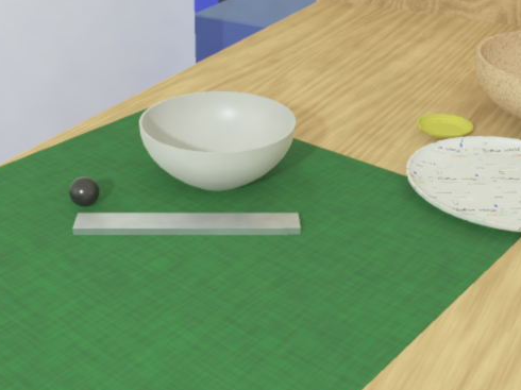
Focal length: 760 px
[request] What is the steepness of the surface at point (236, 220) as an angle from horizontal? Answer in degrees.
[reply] 0 deg
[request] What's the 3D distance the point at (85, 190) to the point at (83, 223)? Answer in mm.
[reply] 35 millimetres
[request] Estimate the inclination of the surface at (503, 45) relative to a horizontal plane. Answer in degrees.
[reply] 84 deg
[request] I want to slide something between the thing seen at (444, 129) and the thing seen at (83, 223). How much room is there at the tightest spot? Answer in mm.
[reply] 222 millimetres
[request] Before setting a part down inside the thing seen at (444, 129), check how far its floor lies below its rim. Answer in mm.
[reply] 7 millimetres
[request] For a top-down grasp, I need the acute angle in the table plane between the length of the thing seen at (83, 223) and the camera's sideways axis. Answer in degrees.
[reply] 2 deg
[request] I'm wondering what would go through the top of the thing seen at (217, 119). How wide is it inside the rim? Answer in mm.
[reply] 140 millimetres
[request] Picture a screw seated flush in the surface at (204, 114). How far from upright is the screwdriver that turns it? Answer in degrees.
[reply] 65 deg
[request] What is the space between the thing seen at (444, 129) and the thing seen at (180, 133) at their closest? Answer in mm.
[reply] 167 millimetres
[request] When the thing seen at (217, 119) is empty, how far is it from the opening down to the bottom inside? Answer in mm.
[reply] 54 millimetres
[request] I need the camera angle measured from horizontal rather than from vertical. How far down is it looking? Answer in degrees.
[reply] 29 deg
